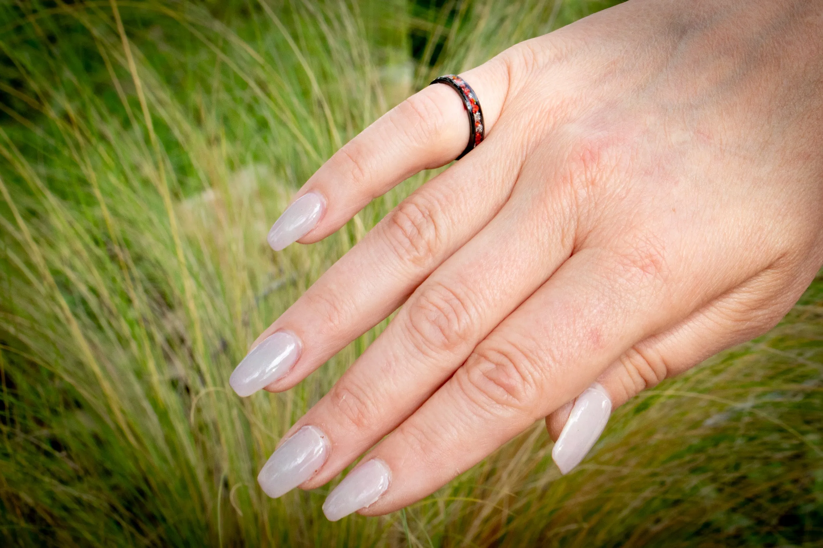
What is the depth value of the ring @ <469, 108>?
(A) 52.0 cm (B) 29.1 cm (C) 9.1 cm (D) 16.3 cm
D

